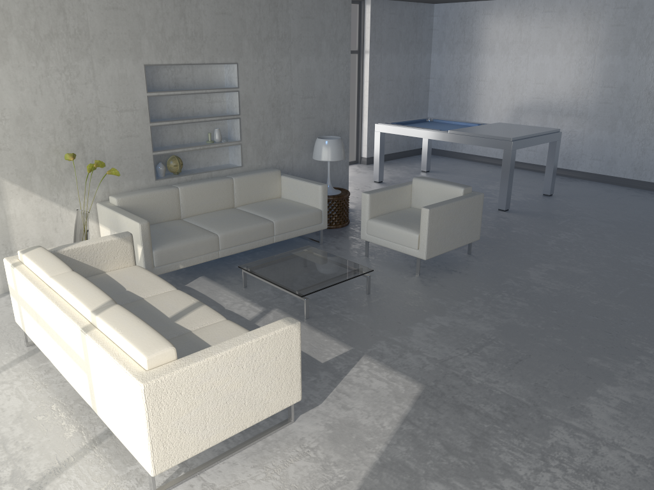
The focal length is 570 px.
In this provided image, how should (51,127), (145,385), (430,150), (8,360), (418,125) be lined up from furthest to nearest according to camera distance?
(430,150), (418,125), (51,127), (8,360), (145,385)

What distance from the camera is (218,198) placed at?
5246 millimetres

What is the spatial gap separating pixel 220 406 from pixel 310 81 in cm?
426

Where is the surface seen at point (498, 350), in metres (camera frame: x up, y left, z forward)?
(-0.67, -1.09, 3.59)

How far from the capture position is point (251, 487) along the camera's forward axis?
2467 mm

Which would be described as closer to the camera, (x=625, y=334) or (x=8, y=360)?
(x=8, y=360)

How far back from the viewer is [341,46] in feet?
20.1

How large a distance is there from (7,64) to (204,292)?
216cm

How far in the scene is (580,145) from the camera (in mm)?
8182

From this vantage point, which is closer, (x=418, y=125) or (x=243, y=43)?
(x=243, y=43)

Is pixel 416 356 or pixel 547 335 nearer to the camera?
pixel 416 356

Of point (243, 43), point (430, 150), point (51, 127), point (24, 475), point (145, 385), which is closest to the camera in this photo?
point (145, 385)

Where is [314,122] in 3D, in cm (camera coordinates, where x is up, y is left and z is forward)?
(132, 13, 613)

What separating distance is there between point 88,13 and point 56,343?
106 inches

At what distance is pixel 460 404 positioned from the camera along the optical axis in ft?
9.99

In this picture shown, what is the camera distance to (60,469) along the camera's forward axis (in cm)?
257

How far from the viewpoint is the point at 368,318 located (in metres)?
4.01

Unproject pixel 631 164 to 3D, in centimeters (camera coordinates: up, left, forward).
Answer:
(109, -416, 773)

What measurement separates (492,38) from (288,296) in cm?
641

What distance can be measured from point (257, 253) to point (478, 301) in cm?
207

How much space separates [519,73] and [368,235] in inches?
198

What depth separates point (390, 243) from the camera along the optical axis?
490cm

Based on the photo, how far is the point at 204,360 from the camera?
2342 mm
